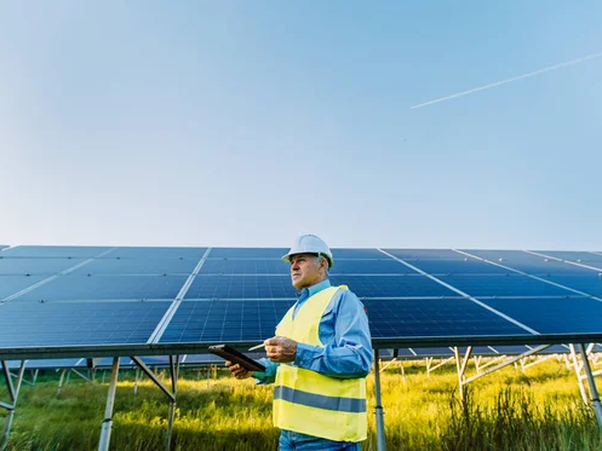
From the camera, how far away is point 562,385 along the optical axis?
1223 centimetres

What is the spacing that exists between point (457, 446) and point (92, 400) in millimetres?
11588

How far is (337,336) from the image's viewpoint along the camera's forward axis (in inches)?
86.5

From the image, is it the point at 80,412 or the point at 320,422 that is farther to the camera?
the point at 80,412

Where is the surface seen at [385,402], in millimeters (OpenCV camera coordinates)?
(2538, 5357, 10072)

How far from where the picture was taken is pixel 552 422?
5.30m

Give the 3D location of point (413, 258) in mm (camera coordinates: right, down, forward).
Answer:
(3080, 928, 9231)

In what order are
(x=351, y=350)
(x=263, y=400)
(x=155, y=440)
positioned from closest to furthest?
1. (x=351, y=350)
2. (x=155, y=440)
3. (x=263, y=400)

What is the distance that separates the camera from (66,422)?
26.7 feet

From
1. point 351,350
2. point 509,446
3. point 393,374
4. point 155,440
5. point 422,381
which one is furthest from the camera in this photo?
point 393,374

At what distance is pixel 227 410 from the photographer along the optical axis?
9172 mm

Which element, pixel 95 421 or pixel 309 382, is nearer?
pixel 309 382

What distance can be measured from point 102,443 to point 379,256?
732 cm

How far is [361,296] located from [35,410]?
10758mm

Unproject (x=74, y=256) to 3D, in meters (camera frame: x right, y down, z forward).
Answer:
(-5.87, 0.84, 8.39)

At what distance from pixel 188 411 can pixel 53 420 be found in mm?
3478

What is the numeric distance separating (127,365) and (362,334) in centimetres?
1100

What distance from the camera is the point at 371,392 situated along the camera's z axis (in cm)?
1114

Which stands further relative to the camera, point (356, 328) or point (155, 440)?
point (155, 440)

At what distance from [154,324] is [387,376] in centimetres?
1305

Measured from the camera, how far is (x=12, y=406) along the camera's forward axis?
5613 millimetres

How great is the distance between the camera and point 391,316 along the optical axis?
15.2 feet

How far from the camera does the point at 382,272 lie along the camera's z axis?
7.39m
